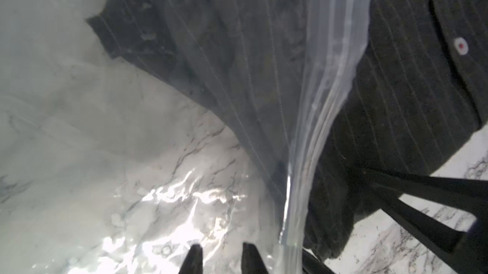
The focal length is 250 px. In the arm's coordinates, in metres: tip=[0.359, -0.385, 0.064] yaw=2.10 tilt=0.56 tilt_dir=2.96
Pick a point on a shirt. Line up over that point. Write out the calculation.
Shirt: at (431, 44)
Going straight down, the gripper lands at: (184, 204)
Offset right in the image ~ 0.164 m
Offset up in the image ~ 0.092 m
Image right, in the arm's axes = (cos(yaw), sin(yaw)) = (cos(2.10), sin(2.10)) = (-0.505, 0.863)
Image up, in the arm's axes = (-sin(yaw), cos(yaw)) = (-0.863, -0.505)
Move = offset right * image right + offset up * image up = 0.164 * (-0.505, 0.863) + 0.092 * (-0.863, -0.505) = (-0.162, 0.095) m
Goal = tip + move = (0.359, -0.385) + (-0.162, 0.095) = (0.197, -0.290) m
Length of the move = sqrt((-0.162)**2 + 0.095**2) = 0.188 m
Lined up to begin with (within 0.02 m)? 0.188 >= 0.02, so no
